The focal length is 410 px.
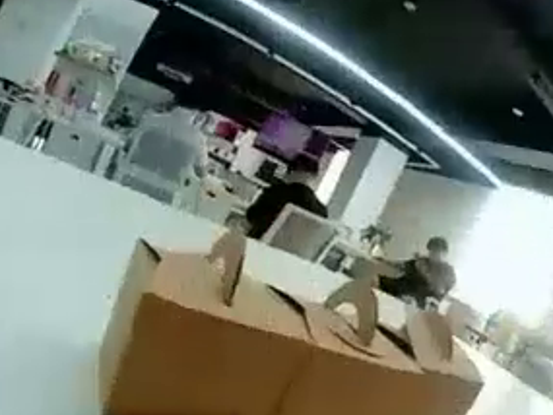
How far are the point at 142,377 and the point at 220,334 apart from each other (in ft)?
0.15

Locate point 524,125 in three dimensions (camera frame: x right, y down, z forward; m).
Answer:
(2.490, -0.914, 3.576)

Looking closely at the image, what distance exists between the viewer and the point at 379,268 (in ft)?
12.73

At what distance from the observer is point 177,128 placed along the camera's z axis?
2662 mm

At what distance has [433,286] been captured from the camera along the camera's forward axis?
11.264 ft

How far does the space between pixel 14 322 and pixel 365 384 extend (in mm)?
236

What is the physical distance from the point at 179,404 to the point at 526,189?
17.522ft

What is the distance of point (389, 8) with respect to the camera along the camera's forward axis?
2925mm

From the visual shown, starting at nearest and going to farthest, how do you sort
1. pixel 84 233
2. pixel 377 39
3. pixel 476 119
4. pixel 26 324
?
1. pixel 26 324
2. pixel 84 233
3. pixel 377 39
4. pixel 476 119

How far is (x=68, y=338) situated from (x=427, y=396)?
0.871ft

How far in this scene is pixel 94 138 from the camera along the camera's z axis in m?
2.98

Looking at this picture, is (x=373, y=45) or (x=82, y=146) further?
(x=373, y=45)

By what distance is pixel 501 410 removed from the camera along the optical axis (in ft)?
1.75

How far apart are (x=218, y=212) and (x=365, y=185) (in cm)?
285.2

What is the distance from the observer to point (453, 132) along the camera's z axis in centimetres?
475.6

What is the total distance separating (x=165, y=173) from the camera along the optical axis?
106.18 inches

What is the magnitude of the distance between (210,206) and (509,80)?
2726 millimetres

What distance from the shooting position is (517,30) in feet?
7.71

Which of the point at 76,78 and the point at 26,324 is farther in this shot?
the point at 76,78

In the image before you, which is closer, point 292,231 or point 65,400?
point 65,400

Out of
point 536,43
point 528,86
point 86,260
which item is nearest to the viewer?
point 86,260

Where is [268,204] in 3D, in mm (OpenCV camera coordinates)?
(-46, -17, 2452)

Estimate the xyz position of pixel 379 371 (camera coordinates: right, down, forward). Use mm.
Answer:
(63, 101, 234)
